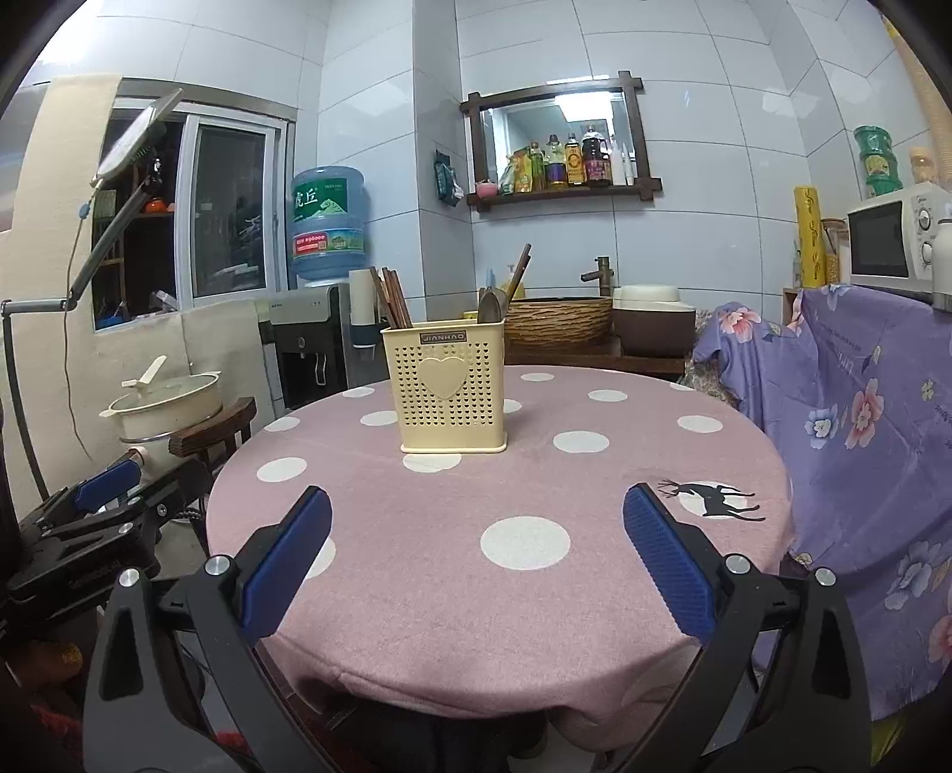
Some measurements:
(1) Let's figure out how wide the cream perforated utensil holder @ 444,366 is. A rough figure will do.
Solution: 13 centimeters.
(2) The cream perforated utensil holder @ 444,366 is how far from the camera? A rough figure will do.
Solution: 42 centimeters.
